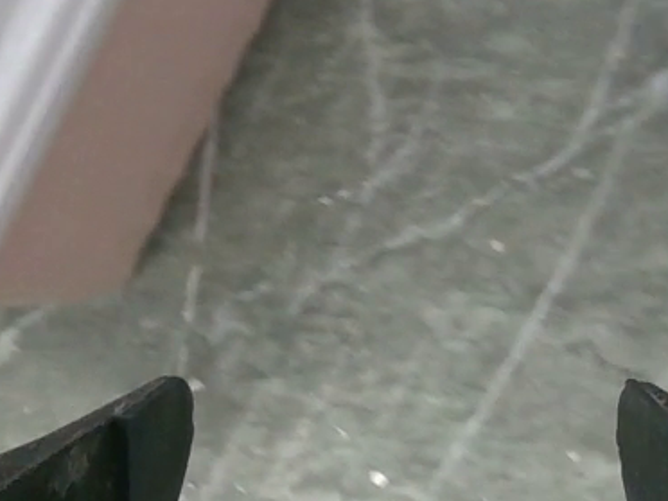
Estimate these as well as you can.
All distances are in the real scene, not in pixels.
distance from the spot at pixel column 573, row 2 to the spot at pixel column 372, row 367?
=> 207 mm
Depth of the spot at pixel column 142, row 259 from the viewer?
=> 445 mm
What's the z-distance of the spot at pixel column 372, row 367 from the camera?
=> 394 mm
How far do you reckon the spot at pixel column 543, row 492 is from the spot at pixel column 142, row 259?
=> 247 mm
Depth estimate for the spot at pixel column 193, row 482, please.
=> 420 mm
